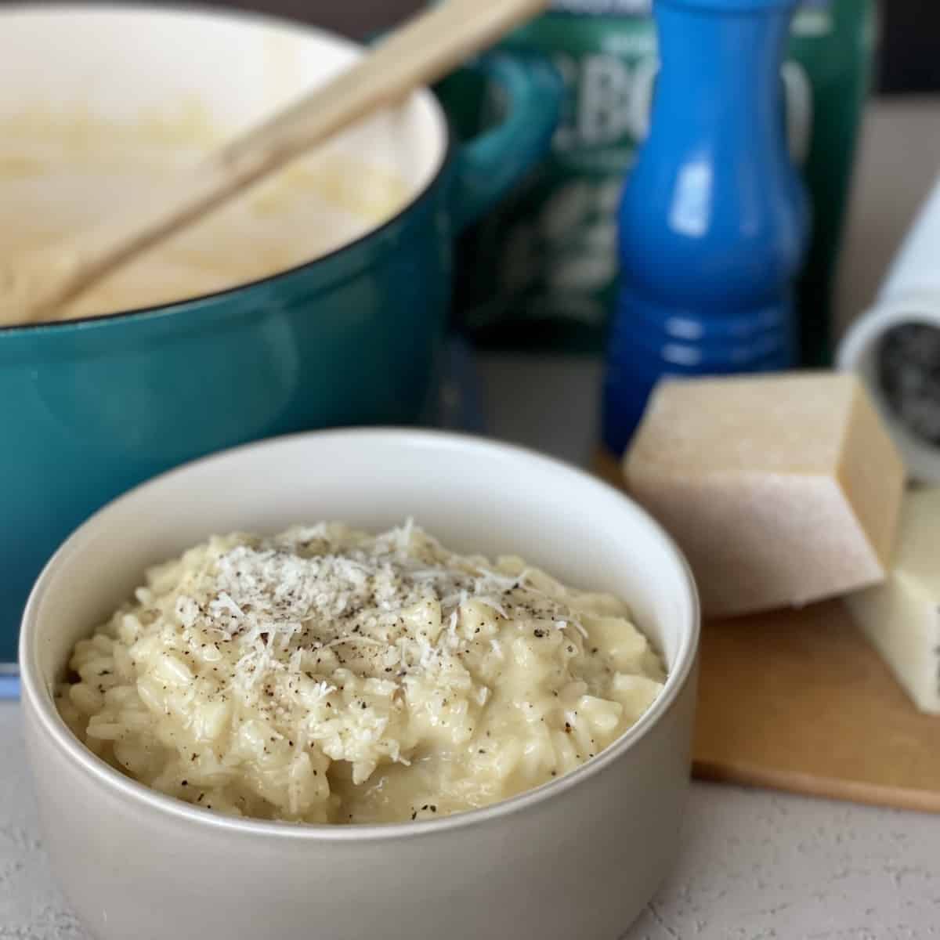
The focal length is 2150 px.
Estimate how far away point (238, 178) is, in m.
0.650
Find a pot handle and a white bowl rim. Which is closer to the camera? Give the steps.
Pot handle: pixel (509, 136), depth ≈ 64.4 cm
White bowl rim: pixel (348, 831), depth ≈ 45.6 cm
Depths: 45.6 < 64.4
Closer to the camera: white bowl rim
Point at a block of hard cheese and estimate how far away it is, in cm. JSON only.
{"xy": [770, 485], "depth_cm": 58.3}
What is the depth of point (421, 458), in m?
0.584
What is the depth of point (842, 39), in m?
0.688
